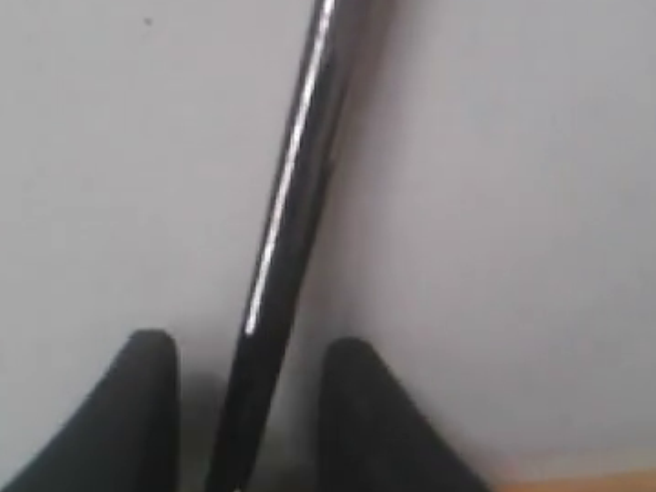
what is distance of the point at (x=2, y=247) to the camera
Answer in cm.
=> around 12.3 cm
Give me the range from the camera to the point at (x=538, y=461). Answer in cm.
=> around 13.3 cm
the depth at the point at (x=21, y=319)? Answer in cm.
=> around 12.5 cm
Roughly how far is the point at (x=159, y=207) from the point at (x=324, y=256) in the actual scene? Answer in cm.
=> around 2.4 cm
What's the depth of the point at (x=324, y=256) in this frame? Answer in cm.
=> around 12.6 cm
Please tell me the depth of the point at (x=625, y=410) as seen from the camera. Answer in cm.
=> around 13.3 cm
How far from the camera would you say the point at (x=159, y=207) is? Answer in cm.
=> around 12.3 cm
